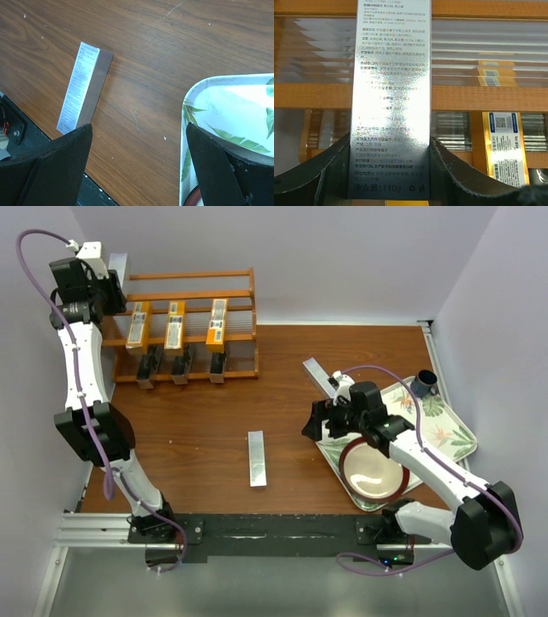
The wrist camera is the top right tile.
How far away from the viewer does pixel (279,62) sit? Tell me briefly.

The camera's distance to pixel (279,62) comes out to 18.8cm.

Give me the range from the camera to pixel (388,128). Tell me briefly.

Pixel (388,128) lies at roughly 11.6cm from the camera.

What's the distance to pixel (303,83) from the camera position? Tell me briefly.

Pixel (303,83) sits 17.3cm from the camera.

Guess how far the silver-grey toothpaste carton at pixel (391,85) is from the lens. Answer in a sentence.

The estimated depth of the silver-grey toothpaste carton at pixel (391,85) from the camera is 12.0cm.

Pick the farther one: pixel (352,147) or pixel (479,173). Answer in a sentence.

Between pixel (479,173) and pixel (352,147), the one that lies farther from the camera is pixel (352,147).

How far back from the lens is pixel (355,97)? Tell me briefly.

Pixel (355,97) is at a depth of 11.7cm.

